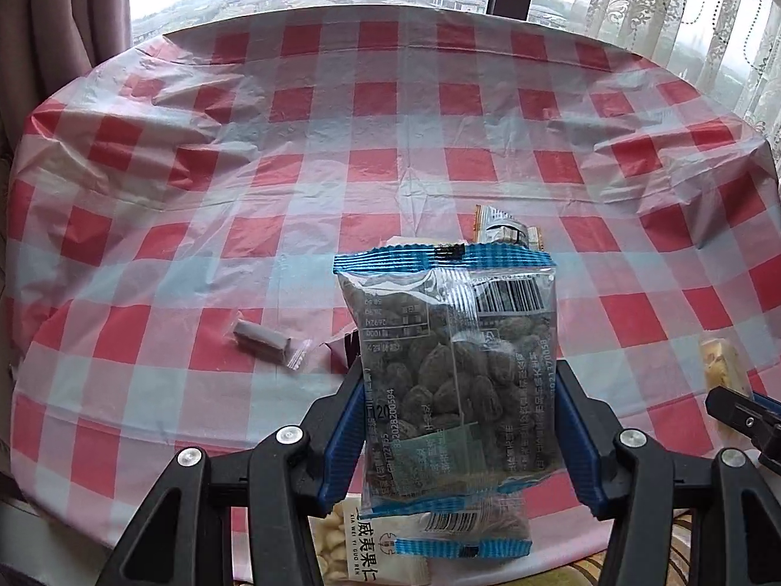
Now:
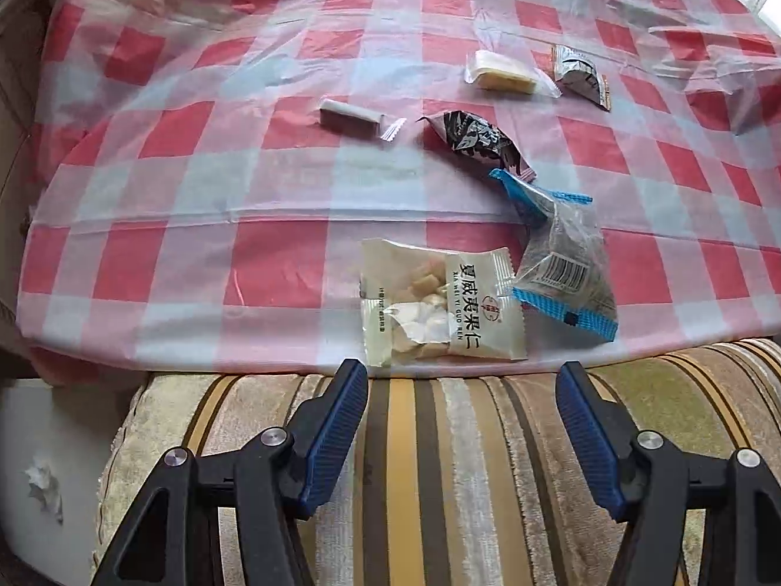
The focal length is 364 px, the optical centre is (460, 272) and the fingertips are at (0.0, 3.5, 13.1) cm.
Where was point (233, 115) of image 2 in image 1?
[166, 325]
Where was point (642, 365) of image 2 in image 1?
[550, 580]
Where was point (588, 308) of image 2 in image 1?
[489, 538]
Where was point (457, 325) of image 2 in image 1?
[354, 562]
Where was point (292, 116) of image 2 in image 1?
[213, 333]
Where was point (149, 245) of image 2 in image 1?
[108, 449]
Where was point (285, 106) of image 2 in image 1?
[208, 320]
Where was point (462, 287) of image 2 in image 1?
[358, 529]
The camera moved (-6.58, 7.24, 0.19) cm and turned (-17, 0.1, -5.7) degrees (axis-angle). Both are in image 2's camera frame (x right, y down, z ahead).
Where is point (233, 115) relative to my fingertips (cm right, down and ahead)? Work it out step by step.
Same point in image 1: (166, 325)
Lens distortion: too large to triangulate
Estimated depth: about 21.8 cm
Right of the camera: about -17.2 cm
Down from the camera: about -11.9 cm
Offset = (right, down, depth) - fingertips = (-17.2, -11.9, 21.8) - (0.0, 3.5, 13.1) = (-17.2, -15.4, 8.7) cm
Is that point where the fingertips would close? no
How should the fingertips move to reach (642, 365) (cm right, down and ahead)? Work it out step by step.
Same point in image 1: (550, 580)
Lens distortion: significant, but it mostly cancels in the depth
With the camera's turn undone = (550, 580) rotated by (17, -0.1, 5.7) degrees = (513, 434)
Shift in x = 513 - 642 = -129 px
Pixels from centre = 513 - 460 = 53 px
Depth = (focal length * move right - pixels from centre * move ahead) / shift = (364 * (-6.58) - 53 * 0.19) / (-129) = (-2395.12 - 10.07) / (-129) = -2405.19 / (-129) = 18.6 cm
Right of the camera: about 10.5 cm
Down from the camera: about 5.4 cm
Offset = (right, down, depth) - fingertips = (10.5, 5.4, 18.6) - (0.0, 3.5, 13.1) = (10.5, 1.9, 5.5) cm
Is that point where the fingertips would close? no
